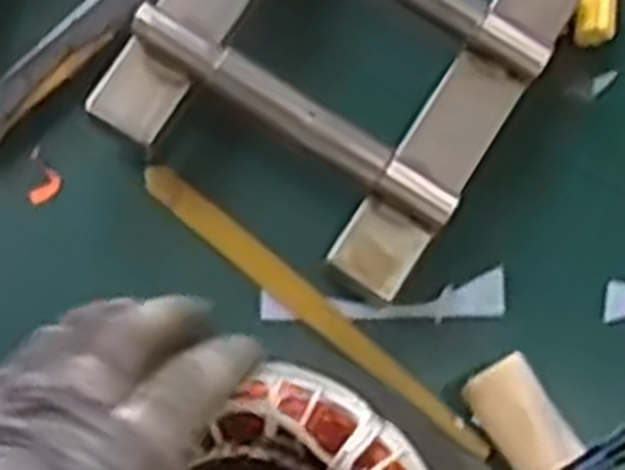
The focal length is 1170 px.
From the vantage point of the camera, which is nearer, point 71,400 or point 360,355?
point 71,400

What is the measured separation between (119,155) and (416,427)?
20.0 centimetres

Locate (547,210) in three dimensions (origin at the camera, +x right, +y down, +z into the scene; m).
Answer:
(0.120, -0.013, 0.606)

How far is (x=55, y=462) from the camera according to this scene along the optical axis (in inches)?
12.92

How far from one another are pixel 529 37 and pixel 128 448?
0.34m

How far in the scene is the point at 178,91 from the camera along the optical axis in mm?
568

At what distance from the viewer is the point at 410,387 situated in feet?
1.89

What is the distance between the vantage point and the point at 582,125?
1.997 feet

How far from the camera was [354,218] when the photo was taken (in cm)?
56.8

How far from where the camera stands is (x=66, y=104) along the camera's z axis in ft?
1.94

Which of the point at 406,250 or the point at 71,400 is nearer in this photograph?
the point at 71,400

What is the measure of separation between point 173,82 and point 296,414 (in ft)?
0.74

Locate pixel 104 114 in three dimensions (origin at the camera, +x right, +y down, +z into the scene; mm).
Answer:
(-100, -58, 559)

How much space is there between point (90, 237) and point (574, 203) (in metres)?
0.25

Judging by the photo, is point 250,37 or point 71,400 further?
point 250,37

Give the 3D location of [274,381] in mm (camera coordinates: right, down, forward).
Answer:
(-13, 51, 406)

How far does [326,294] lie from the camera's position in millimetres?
585

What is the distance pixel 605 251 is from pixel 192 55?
22.6 centimetres

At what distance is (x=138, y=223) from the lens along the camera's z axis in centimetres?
58.9

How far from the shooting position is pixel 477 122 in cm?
58.4

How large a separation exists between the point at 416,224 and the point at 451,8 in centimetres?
11.0
